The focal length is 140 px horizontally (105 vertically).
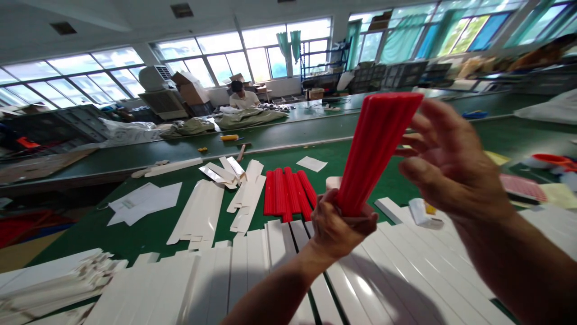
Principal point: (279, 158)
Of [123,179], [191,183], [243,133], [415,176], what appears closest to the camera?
[415,176]

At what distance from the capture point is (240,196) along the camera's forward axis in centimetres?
64.9

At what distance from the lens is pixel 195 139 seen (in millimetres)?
1531

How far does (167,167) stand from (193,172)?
0.888 ft

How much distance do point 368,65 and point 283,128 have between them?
20.521 feet

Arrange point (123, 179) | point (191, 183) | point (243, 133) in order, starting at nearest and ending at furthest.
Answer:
point (191, 183)
point (123, 179)
point (243, 133)

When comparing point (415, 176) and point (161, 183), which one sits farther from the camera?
point (161, 183)

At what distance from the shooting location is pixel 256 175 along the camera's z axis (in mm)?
727

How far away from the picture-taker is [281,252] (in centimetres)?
40.0

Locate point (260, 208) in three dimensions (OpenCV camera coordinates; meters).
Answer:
(-0.084, 0.298, 0.622)

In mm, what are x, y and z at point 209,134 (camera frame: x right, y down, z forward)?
(-826, -376, 1637)

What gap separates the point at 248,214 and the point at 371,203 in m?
0.530

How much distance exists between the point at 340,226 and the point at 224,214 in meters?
0.568

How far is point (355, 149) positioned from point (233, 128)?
61.78 inches

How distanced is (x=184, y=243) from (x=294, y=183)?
20.96 inches

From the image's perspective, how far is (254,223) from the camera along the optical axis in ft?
1.842

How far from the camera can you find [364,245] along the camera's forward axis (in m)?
0.419

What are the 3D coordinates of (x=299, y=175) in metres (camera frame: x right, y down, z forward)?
(0.111, 0.126, 0.754)

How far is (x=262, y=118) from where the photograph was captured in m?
1.607

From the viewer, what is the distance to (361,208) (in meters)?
0.199

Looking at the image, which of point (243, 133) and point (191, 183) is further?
point (243, 133)

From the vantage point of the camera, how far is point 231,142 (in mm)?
1279
